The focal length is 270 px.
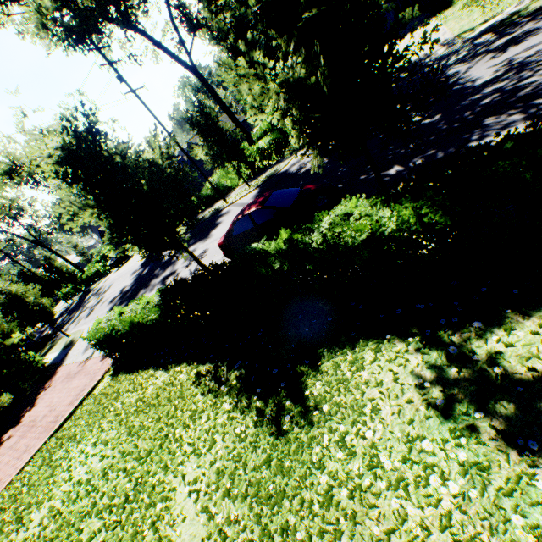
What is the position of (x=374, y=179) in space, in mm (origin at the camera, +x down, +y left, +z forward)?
(-3063, -3490, 9117)

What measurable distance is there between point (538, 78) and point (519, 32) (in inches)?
203

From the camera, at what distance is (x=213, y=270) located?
23.0 feet

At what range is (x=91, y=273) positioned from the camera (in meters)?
39.4

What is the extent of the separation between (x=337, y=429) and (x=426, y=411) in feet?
3.73

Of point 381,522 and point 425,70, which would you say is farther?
point 425,70

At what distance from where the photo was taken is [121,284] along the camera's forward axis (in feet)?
84.2

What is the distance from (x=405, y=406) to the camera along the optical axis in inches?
136

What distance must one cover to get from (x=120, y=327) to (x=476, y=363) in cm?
972

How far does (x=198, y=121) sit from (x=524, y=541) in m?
20.0

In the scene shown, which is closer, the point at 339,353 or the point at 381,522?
the point at 381,522

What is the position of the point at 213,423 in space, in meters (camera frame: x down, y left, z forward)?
(2.95, 1.10, 5.22)

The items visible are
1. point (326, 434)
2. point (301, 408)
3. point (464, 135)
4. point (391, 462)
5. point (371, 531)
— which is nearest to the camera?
point (371, 531)

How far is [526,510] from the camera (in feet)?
7.41

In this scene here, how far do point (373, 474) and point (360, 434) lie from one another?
522mm

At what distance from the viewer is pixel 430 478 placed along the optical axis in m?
2.72

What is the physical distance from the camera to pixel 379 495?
286cm

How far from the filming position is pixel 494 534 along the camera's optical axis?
7.38ft

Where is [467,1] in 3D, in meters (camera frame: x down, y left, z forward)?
(-17.37, -12.63, 17.45)

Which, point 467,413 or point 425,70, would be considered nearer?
point 467,413

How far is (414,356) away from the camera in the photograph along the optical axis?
3.92m

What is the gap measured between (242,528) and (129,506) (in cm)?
263

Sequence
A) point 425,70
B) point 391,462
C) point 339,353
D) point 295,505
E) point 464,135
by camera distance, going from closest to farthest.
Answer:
point 391,462 → point 295,505 → point 339,353 → point 464,135 → point 425,70
